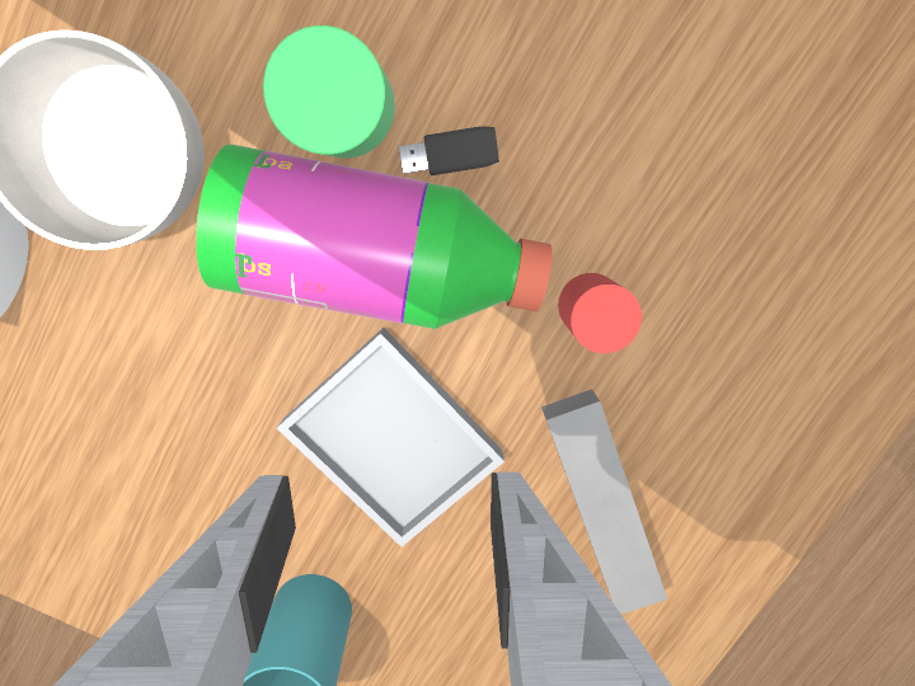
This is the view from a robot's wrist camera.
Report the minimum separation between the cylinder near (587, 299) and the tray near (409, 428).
6.7 cm

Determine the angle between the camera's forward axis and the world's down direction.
14 degrees

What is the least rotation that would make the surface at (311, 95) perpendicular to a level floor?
90 degrees

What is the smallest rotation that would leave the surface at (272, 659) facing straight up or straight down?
90 degrees

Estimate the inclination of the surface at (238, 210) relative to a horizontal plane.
14 degrees

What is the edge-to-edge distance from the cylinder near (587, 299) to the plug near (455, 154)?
6.6 cm

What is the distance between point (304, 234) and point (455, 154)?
8.4 cm

